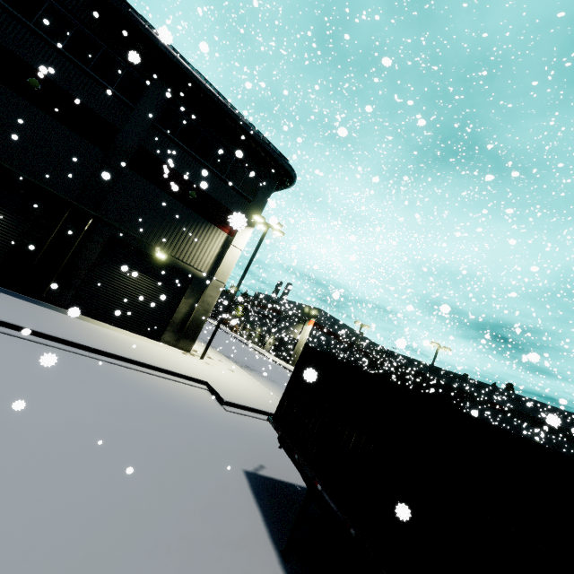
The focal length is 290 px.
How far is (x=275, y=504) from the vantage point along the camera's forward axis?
21.9 feet

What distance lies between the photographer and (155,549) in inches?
162

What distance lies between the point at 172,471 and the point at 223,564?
2236 millimetres

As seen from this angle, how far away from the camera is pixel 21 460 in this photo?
15.0 ft

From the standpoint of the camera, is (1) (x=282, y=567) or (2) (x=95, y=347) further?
(2) (x=95, y=347)

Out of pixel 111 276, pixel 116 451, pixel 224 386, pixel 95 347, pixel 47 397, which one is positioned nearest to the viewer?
pixel 116 451

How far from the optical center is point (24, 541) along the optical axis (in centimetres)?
344

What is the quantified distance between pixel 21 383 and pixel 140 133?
44.6 ft

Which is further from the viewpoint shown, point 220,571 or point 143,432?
point 143,432

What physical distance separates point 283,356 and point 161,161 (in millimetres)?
41331

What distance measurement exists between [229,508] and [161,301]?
1373 centimetres

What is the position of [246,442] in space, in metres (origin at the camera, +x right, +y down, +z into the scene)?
(-1.33, 5.06, 9.33)

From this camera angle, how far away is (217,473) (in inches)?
268

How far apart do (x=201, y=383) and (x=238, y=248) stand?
927 cm

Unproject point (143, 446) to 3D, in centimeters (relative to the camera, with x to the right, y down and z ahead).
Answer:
(-324, 361, 650)

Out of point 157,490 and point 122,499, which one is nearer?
point 122,499

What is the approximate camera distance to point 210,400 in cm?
1183

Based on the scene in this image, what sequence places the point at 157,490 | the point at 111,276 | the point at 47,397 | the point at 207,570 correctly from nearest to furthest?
the point at 207,570 → the point at 157,490 → the point at 47,397 → the point at 111,276

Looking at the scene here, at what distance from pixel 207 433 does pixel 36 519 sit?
5.16 meters

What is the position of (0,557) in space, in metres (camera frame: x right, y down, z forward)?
(-3.15, 2.97, 3.16)

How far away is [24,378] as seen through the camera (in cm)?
695

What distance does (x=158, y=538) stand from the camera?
4316 millimetres

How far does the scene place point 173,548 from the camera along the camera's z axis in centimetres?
429
